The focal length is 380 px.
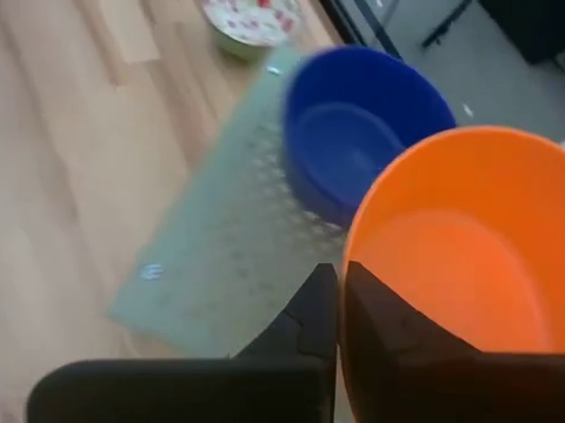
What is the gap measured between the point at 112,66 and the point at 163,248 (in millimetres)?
302

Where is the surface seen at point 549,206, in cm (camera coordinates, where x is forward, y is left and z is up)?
(14.0, -10.2, 0.2)

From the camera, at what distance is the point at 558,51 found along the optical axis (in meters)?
2.148

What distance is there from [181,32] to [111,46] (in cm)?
8.5

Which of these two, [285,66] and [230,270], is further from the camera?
[285,66]

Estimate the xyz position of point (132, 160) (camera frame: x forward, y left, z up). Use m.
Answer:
(0.396, 0.152, 0.052)

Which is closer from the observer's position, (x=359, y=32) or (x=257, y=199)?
(x=257, y=199)

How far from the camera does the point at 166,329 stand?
20.4cm

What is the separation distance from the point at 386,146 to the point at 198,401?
10.76 inches

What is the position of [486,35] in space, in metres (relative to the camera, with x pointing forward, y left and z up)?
(2.235, -1.235, 1.063)

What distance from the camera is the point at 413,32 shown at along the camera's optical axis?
2.051 metres

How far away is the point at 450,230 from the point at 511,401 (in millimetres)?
122

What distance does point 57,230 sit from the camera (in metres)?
0.352

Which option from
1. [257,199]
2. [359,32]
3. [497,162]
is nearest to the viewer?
[497,162]

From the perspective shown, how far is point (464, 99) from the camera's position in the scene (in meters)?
1.964

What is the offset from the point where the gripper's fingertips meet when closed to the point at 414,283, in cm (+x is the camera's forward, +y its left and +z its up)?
(3.1, -3.3, -0.8)

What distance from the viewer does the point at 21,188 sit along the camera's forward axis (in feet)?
1.175

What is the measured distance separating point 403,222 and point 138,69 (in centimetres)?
39.5

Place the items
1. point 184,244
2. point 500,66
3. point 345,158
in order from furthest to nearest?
point 500,66, point 345,158, point 184,244

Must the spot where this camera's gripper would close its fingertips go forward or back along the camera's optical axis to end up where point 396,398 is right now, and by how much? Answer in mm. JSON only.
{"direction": "back", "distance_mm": 48}

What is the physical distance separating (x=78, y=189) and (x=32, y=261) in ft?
0.246

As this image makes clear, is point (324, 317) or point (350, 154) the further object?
point (350, 154)

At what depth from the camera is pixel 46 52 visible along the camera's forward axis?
0.415 metres

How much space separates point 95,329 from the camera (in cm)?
33.0

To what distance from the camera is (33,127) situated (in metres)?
0.382

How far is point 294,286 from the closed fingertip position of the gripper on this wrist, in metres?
0.127

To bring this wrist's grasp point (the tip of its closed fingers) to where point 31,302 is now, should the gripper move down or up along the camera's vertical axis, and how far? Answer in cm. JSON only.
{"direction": "down", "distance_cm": 5.7}
